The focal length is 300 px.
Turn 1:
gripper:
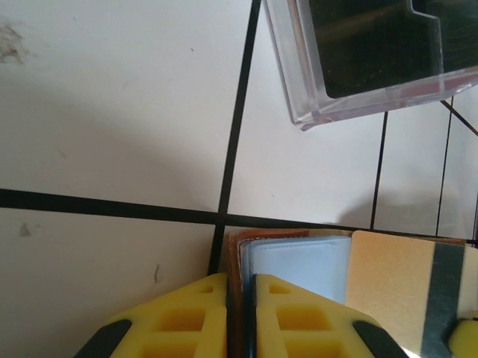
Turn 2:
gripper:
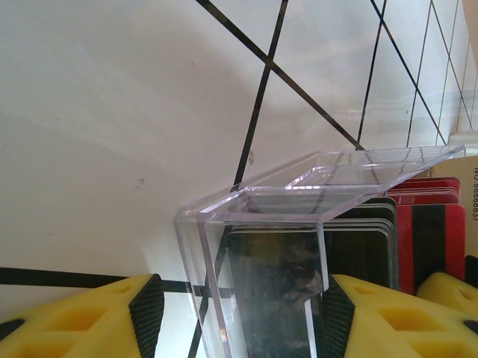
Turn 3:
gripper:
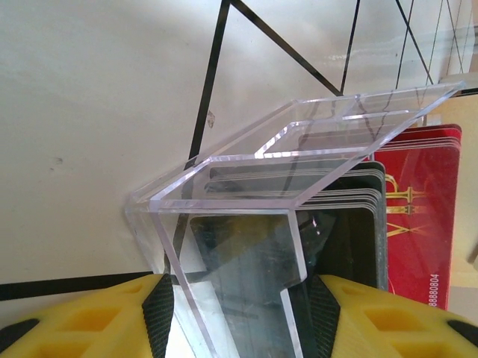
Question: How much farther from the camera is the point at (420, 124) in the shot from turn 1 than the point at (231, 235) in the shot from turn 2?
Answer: 3.3 inches.

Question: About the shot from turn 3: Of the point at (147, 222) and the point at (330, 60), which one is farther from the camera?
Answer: The point at (330, 60).

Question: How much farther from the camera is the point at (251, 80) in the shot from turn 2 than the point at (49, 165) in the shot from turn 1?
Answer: 2.3 inches.

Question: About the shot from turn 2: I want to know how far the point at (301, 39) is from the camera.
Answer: 5.8 inches.

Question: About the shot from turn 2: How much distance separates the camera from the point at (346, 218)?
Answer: 3.8 inches.

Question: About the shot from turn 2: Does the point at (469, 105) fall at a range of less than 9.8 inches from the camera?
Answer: No.

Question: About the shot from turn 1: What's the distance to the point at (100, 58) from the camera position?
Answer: 2.8 inches.

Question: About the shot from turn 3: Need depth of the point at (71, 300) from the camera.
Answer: 3.1 inches.

